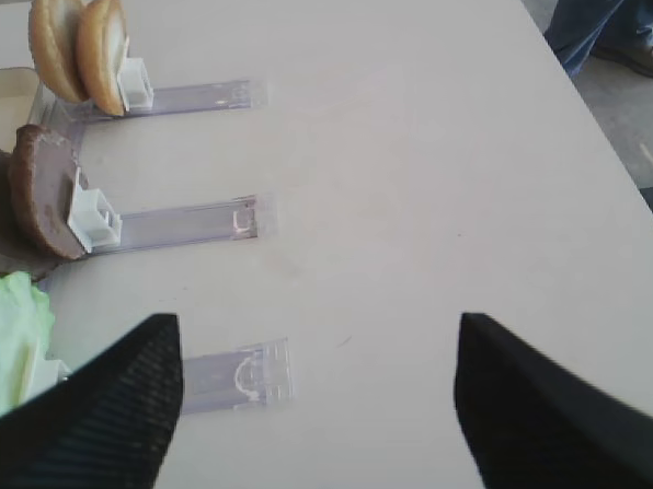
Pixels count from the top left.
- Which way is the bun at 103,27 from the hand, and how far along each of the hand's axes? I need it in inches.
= 6.5 to the left, 2.6 up and 13.6 forward
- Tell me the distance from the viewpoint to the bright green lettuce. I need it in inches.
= 10.6
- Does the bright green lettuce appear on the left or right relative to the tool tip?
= left
